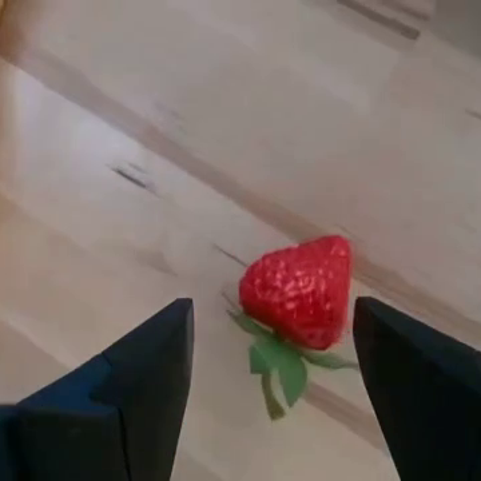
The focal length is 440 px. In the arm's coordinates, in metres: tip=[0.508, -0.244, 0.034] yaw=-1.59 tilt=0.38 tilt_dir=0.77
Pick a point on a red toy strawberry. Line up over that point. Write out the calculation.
Red toy strawberry: pixel (293, 285)
Going straight down, the gripper lands at: (285, 307)
Error right in the image ≈ 0.002 m
Error up in the image ≈ 0.006 m
Image right, in the arm's axes = (cos(yaw), sin(yaw)) = (cos(-1.59), sin(-1.59)) = (-0.019, -1.000)
Image up, in the arm's axes = (-sin(yaw), cos(yaw)) = (1.000, -0.019)
Move = error right * image right + error up * image up = 0.002 * (-0.019, -1.000) + 0.006 * (1.000, -0.019) = (0.006, -0.002) m
New position = tip + move = (0.508, -0.244) + (0.006, -0.002) = (0.514, -0.246) m
Length of the move = sqrt(0.006^2 + (-0.002)^2) = 0.006 m
Lined up before moving (within 0.02 m)? 0.006 < 0.02, so yes
